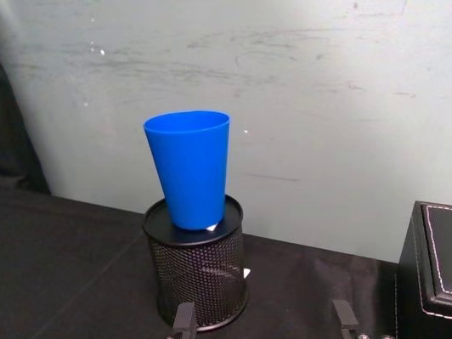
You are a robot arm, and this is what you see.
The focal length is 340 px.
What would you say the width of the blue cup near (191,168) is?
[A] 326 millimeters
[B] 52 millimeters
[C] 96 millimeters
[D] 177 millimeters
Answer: [B] 52 millimeters
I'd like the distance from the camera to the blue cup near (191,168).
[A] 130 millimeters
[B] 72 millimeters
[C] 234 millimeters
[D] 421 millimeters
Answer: [C] 234 millimeters
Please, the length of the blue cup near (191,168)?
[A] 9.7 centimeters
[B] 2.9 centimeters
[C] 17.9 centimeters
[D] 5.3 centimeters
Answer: [A] 9.7 centimeters
